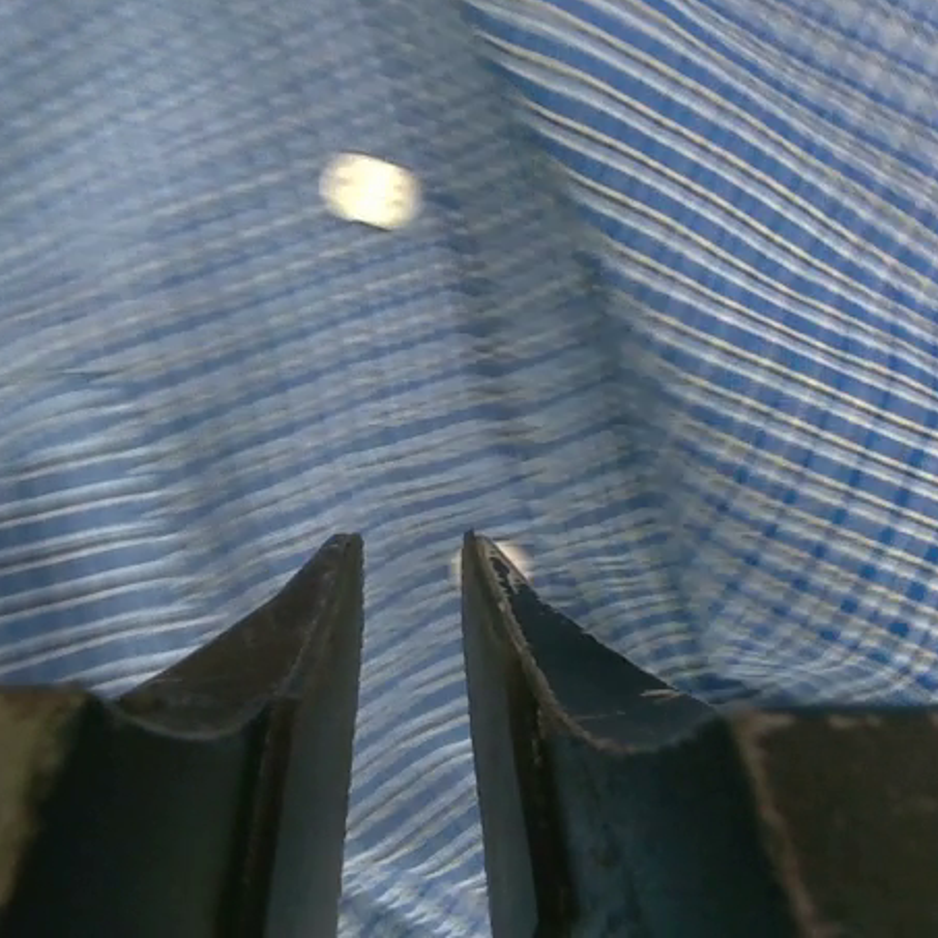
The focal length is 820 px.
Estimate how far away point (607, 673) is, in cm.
8.3
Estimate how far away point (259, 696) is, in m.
0.075
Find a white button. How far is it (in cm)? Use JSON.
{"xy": [367, 189], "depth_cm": 16.6}
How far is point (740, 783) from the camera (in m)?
0.032
